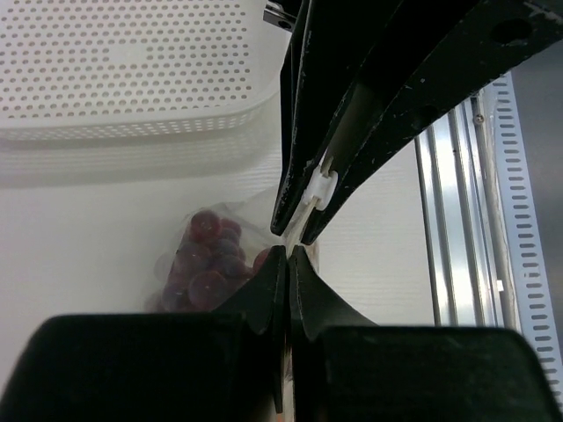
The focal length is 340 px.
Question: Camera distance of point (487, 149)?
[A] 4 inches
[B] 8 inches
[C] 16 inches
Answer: C

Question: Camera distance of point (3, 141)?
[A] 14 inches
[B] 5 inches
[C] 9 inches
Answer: A

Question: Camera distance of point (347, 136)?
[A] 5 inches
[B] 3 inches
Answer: A

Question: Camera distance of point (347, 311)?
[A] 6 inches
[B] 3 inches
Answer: B

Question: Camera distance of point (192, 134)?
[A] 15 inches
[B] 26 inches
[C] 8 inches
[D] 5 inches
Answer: A

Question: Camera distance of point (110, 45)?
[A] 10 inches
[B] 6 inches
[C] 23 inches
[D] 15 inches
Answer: D

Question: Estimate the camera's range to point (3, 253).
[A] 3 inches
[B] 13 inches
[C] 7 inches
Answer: B

